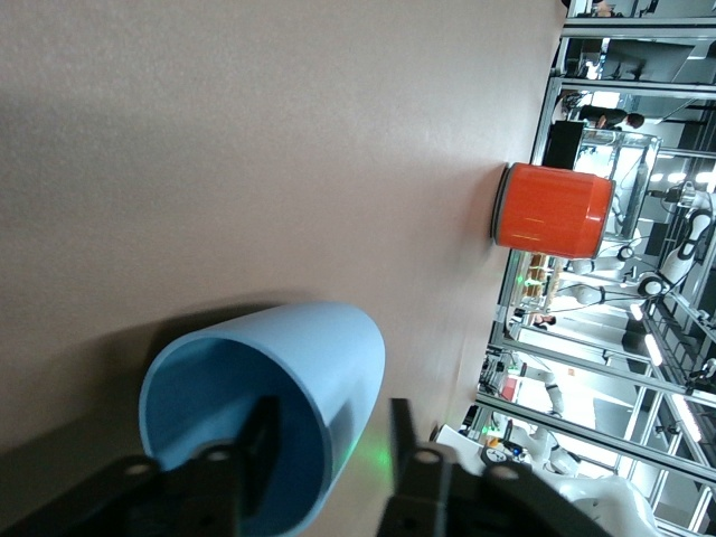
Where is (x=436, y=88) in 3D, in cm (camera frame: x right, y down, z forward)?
(6.8, -16.5, 38.7)

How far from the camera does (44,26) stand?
107mm

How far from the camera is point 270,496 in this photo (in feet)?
0.506

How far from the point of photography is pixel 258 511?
14.8 cm

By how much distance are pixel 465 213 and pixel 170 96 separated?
52.6 cm

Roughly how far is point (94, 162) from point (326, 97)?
13.3 cm

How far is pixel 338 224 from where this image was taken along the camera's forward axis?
0.274 metres

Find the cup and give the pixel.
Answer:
(281, 379)

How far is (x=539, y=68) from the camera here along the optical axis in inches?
40.63

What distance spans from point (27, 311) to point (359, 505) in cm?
42.9

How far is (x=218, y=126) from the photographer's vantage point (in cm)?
16.5

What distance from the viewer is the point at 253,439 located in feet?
0.438

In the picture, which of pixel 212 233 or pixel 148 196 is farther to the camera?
pixel 212 233

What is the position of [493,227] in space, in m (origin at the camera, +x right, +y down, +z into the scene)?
(0.271, -0.093, 0.885)

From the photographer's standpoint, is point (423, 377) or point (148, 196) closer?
point (148, 196)

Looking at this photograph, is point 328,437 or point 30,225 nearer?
point 30,225

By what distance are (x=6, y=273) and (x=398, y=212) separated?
0.289 m

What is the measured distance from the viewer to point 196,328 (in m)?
0.179
